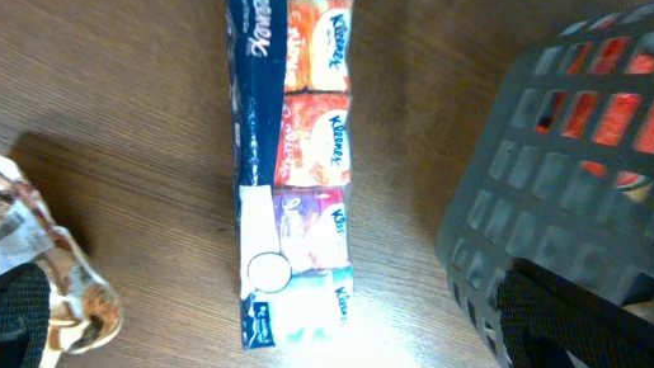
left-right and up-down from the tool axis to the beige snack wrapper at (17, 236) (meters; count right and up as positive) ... (-0.16, -0.09)
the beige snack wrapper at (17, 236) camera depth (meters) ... 0.24
